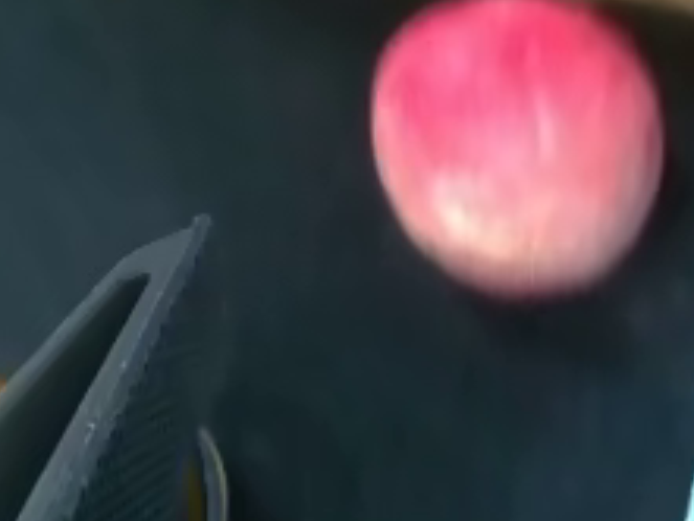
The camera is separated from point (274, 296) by 28.5 centimetres.
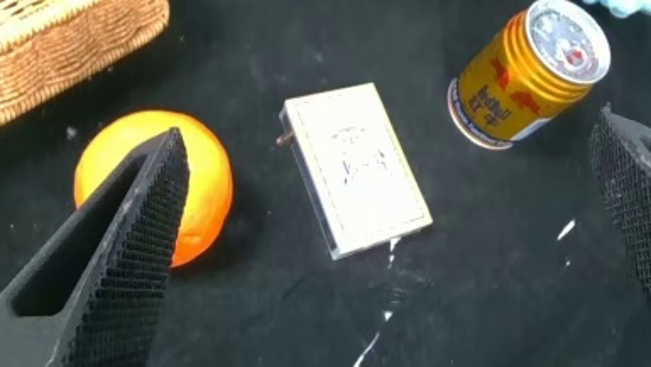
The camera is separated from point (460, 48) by 40.3 centimetres.
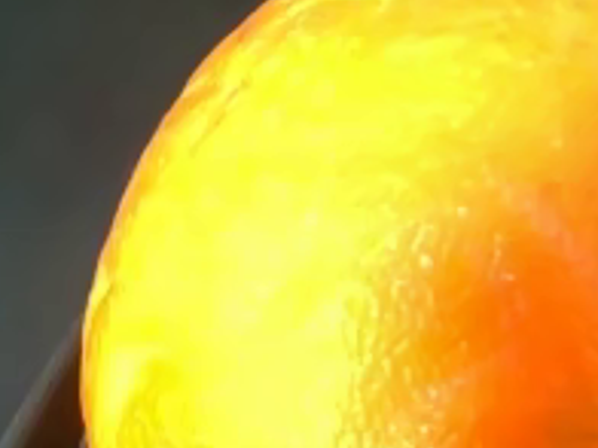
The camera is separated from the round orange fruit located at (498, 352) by 6.0 centimetres.
